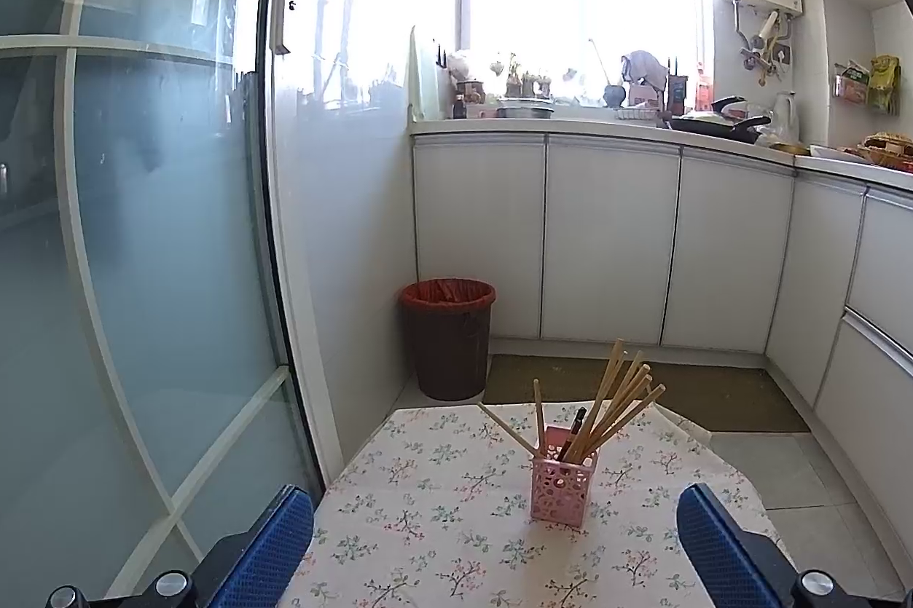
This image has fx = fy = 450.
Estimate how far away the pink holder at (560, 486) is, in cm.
52.6
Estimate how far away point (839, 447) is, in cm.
91.9
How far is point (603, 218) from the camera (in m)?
1.266
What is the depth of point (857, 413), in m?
0.839
